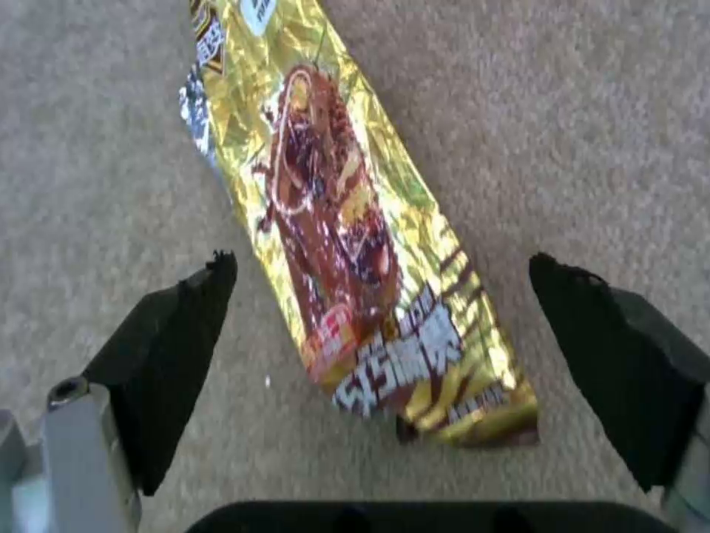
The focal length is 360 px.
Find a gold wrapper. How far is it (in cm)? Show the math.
Position in the image: (341, 221)
Edges: (264, 268), (427, 187)
Size in pixels = √((427 - 264)² + (268 - 187)²) = 182 px
Actual size ≈ 7.2 cm
Distance = focal length × actual size / size in pixels = 360 × 7.2 / 182 = 14.2 cm
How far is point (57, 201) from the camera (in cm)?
16.7
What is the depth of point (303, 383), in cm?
15.0
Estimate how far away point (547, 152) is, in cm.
14.2
